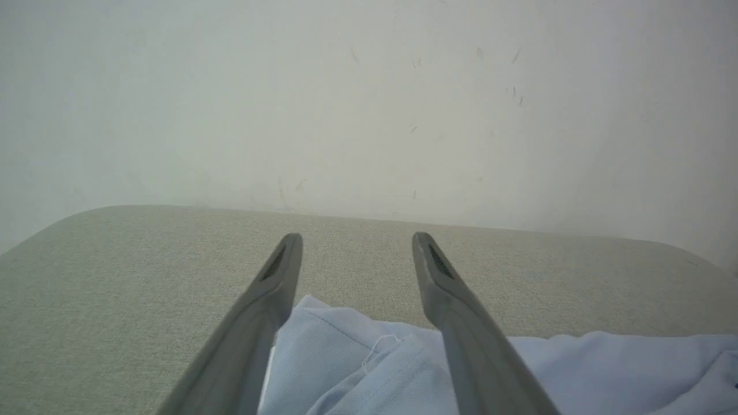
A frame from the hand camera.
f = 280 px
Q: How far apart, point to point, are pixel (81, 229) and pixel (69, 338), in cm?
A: 20.5 centimeters
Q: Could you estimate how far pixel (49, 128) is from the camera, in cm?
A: 49.1 centimeters
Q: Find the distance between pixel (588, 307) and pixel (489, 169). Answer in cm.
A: 31.9 centimeters
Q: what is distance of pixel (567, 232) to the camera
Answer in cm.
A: 64.6 centimeters
